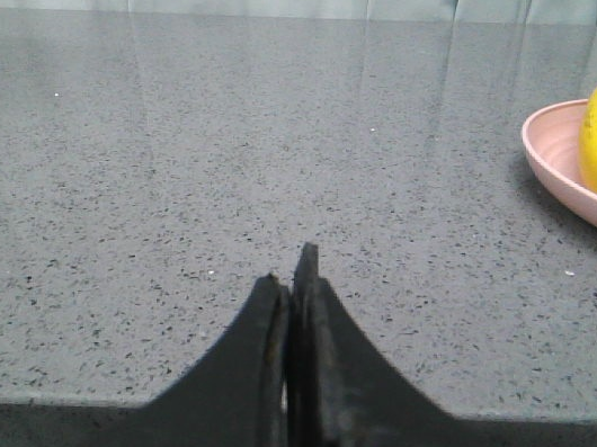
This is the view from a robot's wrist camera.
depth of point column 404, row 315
About 9 in.
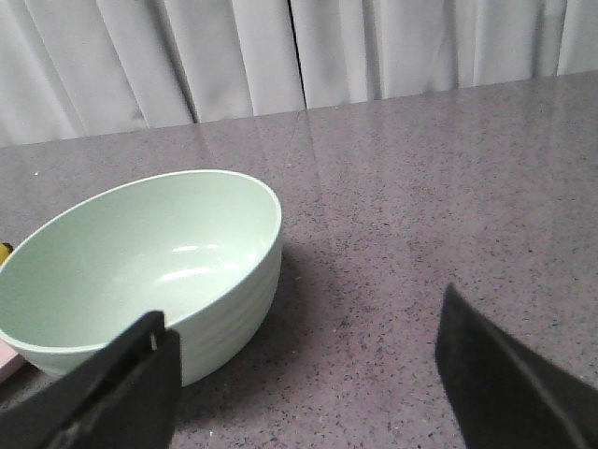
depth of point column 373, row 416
About 11 in.
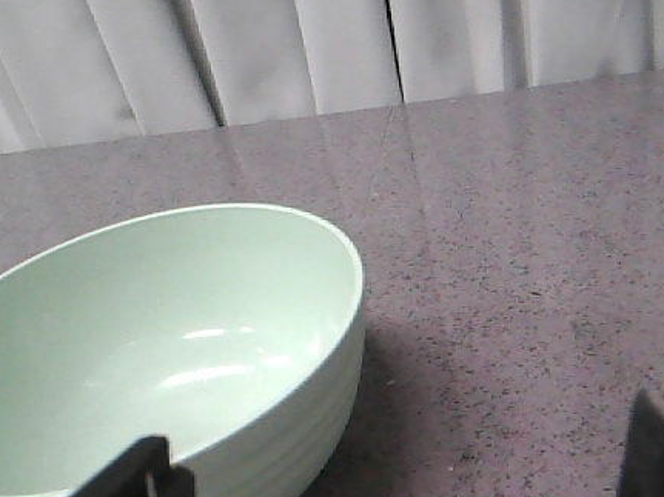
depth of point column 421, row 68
About 30 in.
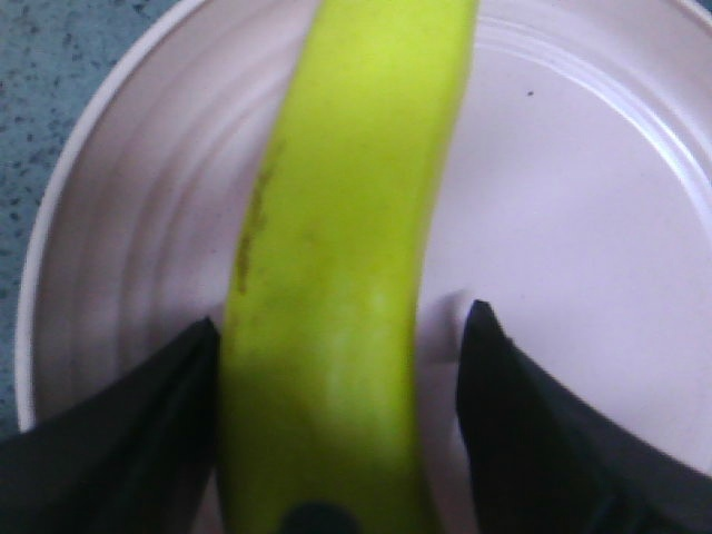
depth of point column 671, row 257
About 6 in.
